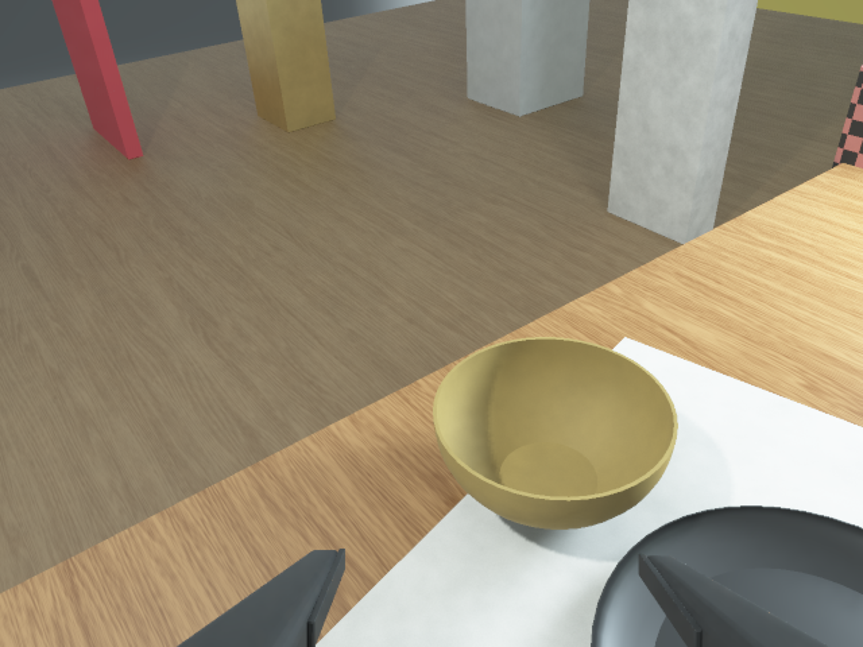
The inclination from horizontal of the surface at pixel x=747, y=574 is 1°.
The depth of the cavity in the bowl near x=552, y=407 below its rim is 6.5 cm.
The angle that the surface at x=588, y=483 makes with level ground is 0°.
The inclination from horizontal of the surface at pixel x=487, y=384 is 66°.
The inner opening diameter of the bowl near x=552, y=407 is 15.2 cm.
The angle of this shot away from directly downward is 55°.
